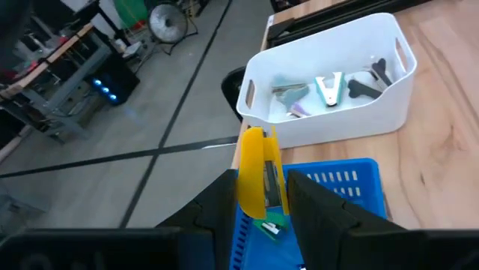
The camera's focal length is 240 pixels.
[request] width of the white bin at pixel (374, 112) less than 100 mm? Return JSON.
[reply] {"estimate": false}
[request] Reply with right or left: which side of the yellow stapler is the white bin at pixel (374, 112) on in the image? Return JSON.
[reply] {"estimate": "right"}
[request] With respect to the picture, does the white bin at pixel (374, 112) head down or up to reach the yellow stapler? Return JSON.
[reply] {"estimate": "down"}
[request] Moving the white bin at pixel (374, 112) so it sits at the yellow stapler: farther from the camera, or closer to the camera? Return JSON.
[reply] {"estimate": "closer"}
